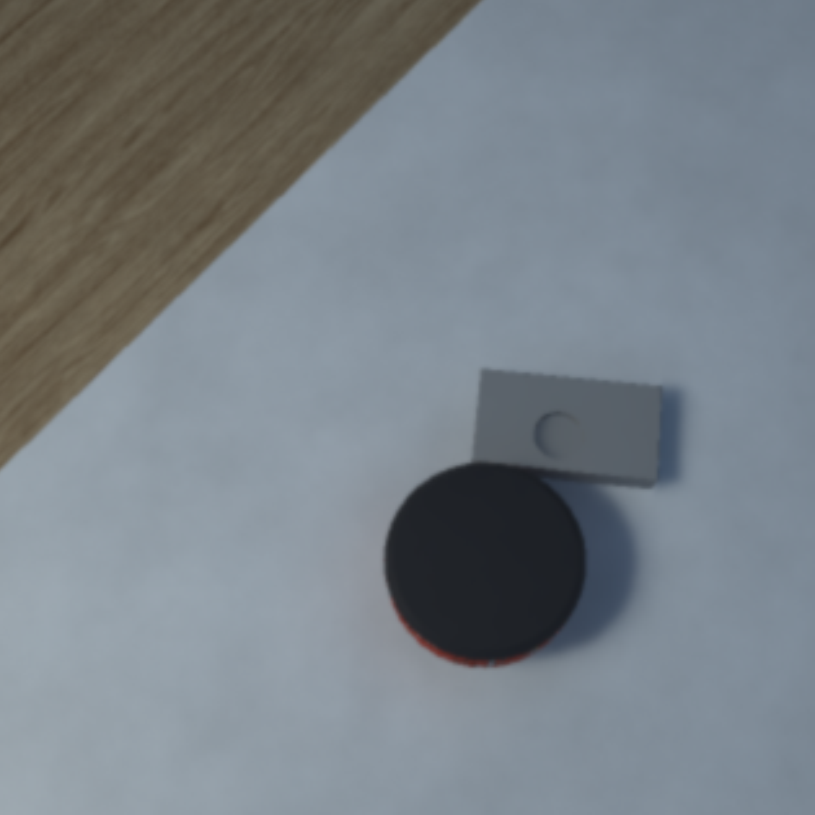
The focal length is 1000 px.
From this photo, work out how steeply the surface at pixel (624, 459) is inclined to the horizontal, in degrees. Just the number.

0

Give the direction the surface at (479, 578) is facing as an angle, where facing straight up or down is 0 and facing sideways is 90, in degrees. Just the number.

0

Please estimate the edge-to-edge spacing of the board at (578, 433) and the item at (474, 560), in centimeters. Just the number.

0.5

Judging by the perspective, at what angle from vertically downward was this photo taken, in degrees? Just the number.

21

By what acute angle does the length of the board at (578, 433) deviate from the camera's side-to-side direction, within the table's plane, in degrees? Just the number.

7

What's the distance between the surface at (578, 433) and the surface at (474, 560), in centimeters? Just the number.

8.4

